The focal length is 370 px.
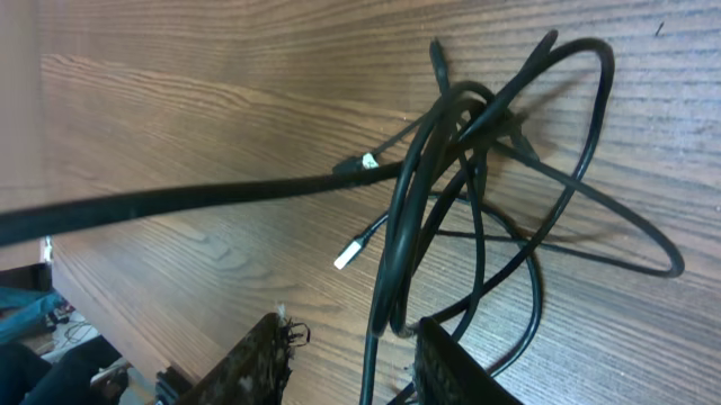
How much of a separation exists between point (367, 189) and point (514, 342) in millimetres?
142

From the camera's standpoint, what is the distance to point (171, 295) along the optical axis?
453mm

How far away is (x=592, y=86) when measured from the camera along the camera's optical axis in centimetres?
19.0

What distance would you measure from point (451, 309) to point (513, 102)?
139 millimetres

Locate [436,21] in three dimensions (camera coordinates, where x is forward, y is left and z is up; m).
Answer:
(0.231, -0.050, 0.114)

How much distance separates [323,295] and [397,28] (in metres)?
0.216

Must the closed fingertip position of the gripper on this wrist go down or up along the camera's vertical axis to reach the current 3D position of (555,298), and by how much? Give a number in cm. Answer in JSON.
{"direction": "down", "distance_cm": 2.3}

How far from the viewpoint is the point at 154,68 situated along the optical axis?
41.3cm

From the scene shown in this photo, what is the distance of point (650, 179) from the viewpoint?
0.182 meters

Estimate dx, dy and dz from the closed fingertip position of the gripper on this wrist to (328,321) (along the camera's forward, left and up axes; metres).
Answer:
(0.219, 0.025, -0.069)

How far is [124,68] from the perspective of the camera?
0.449 m

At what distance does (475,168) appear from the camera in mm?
214

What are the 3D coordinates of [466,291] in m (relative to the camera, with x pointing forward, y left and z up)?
(0.242, -0.073, -0.061)

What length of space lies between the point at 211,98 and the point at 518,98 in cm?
28.7

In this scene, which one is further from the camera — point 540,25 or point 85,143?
point 85,143

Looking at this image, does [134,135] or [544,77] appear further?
[134,135]

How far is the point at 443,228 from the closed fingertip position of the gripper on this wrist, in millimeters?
163

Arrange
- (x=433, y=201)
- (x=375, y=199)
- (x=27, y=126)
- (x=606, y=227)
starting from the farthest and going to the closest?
(x=27, y=126)
(x=375, y=199)
(x=433, y=201)
(x=606, y=227)

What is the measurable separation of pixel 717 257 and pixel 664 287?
0.084ft

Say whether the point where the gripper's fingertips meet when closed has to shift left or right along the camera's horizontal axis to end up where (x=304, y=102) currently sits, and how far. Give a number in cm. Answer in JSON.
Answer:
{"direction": "left", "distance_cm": 4.3}

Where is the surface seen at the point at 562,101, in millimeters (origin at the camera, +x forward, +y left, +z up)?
(198, -112, 54)

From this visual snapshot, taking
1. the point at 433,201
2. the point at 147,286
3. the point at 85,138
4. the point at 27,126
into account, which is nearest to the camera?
the point at 433,201

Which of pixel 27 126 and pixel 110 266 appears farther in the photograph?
pixel 27 126

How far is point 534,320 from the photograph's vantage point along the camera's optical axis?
218mm

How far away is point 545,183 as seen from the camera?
0.208 m

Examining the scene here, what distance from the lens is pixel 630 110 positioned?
0.600 feet

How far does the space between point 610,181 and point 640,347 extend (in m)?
0.090
